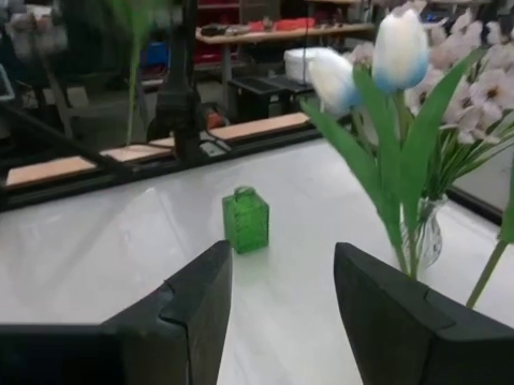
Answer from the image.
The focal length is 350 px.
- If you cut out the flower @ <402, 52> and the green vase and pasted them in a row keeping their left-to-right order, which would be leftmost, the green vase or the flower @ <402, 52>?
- The green vase.
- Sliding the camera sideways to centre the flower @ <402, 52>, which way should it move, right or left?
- Right.
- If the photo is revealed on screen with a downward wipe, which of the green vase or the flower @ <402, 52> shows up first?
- The flower.
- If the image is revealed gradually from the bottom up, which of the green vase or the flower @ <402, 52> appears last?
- The flower.
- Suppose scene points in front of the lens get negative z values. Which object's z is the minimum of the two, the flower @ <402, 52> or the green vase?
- The green vase.
